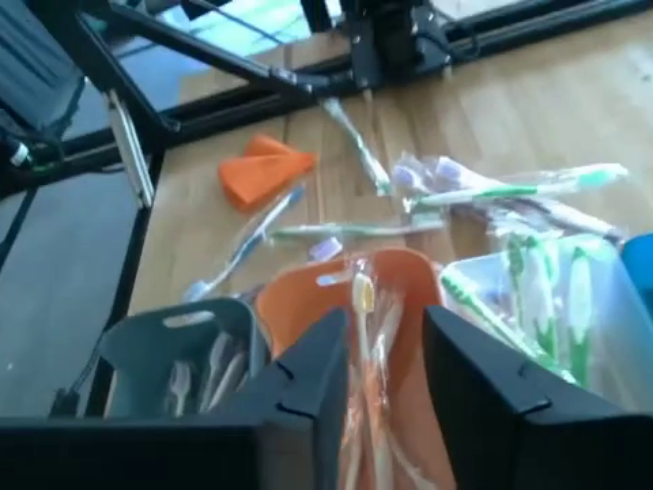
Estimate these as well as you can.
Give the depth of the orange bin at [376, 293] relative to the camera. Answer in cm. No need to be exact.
around 35 centimetres
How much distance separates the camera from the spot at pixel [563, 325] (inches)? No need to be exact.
around 11 inches
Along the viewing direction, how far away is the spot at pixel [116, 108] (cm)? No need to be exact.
around 58 centimetres
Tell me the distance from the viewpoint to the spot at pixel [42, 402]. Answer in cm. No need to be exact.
around 145 centimetres
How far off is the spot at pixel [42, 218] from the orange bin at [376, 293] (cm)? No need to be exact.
around 220 centimetres
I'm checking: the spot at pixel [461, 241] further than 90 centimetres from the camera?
nope
